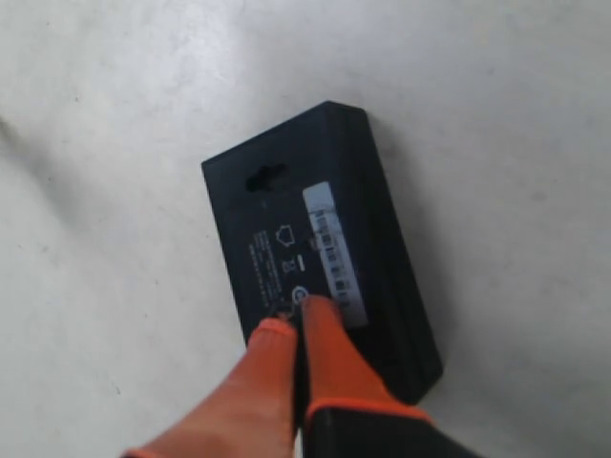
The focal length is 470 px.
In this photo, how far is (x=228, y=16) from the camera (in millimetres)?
172

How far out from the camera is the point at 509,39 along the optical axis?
0.120 meters

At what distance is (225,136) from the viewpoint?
0.176 metres

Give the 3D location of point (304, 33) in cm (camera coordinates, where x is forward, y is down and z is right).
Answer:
(15.4, -5.7, 0.0)

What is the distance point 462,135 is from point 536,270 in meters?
0.040

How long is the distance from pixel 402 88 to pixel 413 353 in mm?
74

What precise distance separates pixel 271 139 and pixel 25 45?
0.198 meters

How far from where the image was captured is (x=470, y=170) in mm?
128

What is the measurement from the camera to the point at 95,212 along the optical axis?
0.746 feet

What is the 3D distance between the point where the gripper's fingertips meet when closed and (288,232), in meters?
0.028

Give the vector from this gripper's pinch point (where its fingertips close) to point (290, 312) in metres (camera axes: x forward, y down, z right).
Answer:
(-0.015, -0.009, -0.003)

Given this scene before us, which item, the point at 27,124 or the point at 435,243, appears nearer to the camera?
the point at 435,243

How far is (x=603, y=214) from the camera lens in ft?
0.366

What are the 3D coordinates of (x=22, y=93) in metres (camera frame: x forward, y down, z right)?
(0.259, -0.063, -0.154)

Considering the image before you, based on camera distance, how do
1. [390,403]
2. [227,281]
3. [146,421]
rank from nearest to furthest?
[390,403]
[227,281]
[146,421]

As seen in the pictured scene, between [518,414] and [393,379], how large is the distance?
3.8 centimetres

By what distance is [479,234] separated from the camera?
0.127 m

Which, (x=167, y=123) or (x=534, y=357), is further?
(x=167, y=123)

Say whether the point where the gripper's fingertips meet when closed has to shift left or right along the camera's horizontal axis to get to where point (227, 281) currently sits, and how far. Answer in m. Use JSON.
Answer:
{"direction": "left", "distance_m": 0.029}

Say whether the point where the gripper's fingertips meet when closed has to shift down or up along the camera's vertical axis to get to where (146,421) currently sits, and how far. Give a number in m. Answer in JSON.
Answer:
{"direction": "down", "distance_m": 0.064}

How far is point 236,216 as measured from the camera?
142 mm

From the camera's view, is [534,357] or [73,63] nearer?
[534,357]

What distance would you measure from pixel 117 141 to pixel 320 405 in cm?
17.7

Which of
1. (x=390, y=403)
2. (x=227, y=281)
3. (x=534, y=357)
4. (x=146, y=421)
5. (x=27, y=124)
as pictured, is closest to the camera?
(x=390, y=403)

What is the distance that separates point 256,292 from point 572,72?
10.0 centimetres

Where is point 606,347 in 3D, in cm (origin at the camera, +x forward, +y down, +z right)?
(11.3, 3.3, 7.2)

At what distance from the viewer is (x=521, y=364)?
12.4cm
